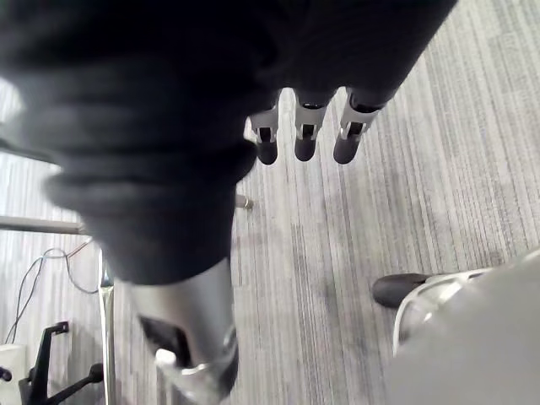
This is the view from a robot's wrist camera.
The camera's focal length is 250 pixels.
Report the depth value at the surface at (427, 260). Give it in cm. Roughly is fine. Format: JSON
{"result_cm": 54}
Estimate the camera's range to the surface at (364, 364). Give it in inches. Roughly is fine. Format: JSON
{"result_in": 22}
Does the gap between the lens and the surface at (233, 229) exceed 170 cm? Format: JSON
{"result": false}
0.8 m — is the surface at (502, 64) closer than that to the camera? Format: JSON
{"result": true}
